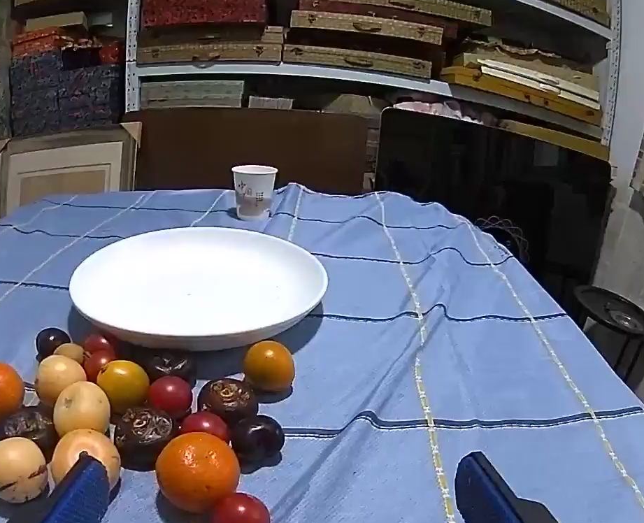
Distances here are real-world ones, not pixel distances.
Work out how far the spot at [284, 452] is from the spot at [398, 42].
Answer: About 1.53 meters
Where along the depth axis is the spot at [284, 452], counting from the camera?
Answer: About 0.25 meters
I need to know: is the spot at [398, 42] over 0.8 meters from the camera?
Answer: Yep
In terms of depth, which comes first from the camera: the spot at [349, 139] or the spot at [206, 451]?
Answer: The spot at [206, 451]
Say which is nearer to the lens: the spot at [535, 245] or the spot at [122, 326].
Answer: The spot at [122, 326]
